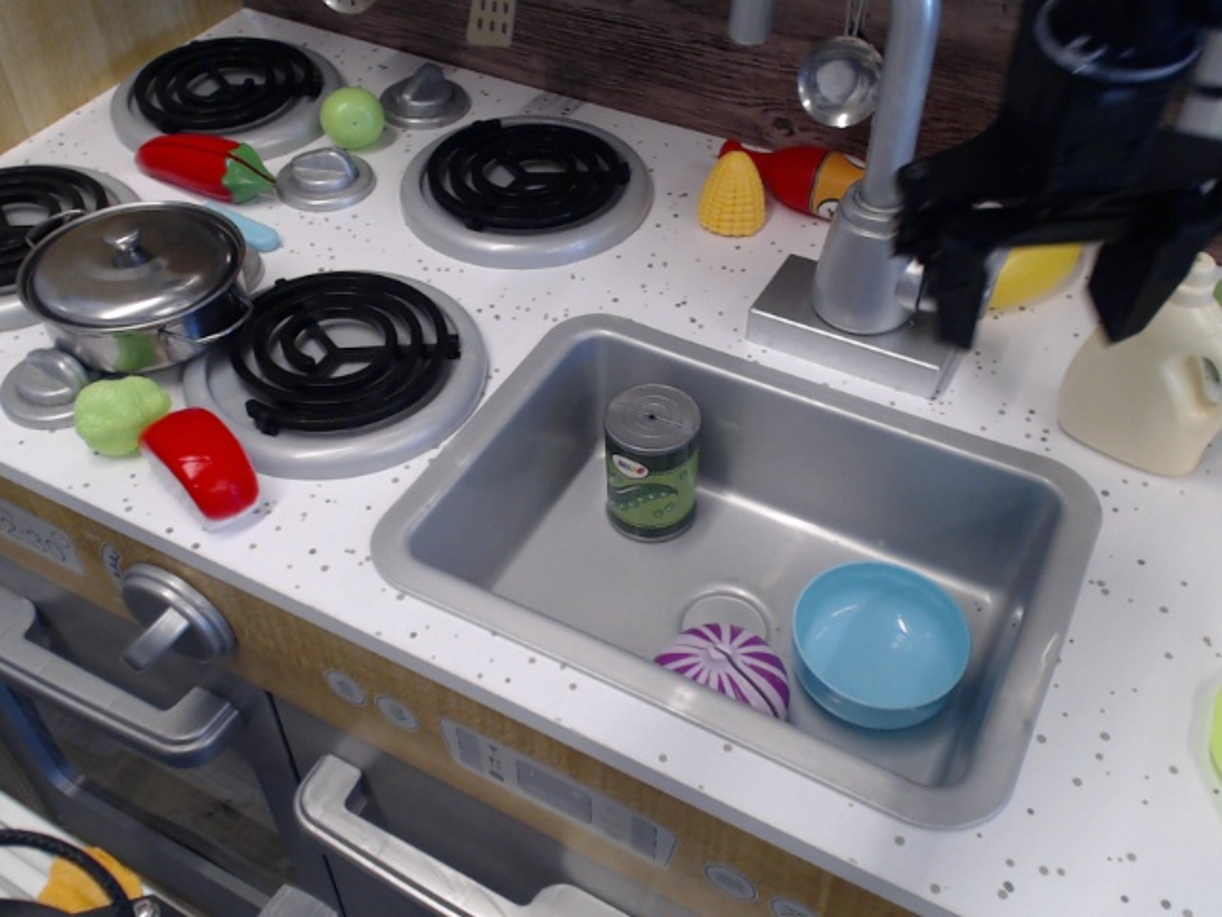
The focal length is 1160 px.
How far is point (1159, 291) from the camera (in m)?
0.36
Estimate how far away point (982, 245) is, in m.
0.34
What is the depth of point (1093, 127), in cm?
31.0
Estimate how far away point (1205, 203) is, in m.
0.35
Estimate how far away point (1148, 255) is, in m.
0.35
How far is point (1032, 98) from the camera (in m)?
0.33
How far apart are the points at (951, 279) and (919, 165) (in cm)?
3.6
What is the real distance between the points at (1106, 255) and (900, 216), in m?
0.08
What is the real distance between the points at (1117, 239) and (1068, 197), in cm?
3.6
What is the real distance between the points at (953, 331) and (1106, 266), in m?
0.06
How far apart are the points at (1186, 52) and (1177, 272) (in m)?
0.08
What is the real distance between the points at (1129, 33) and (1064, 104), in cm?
2.4
